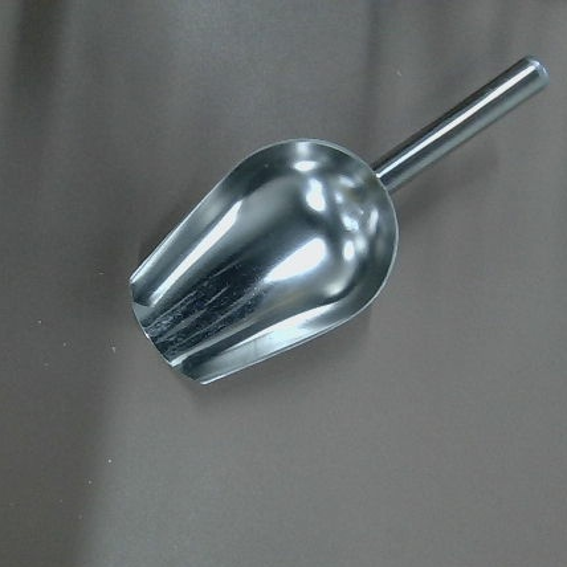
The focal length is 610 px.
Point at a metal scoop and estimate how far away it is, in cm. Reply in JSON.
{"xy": [266, 277], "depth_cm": 32.6}
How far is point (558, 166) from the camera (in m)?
0.35
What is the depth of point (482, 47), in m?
0.35
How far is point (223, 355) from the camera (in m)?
0.33
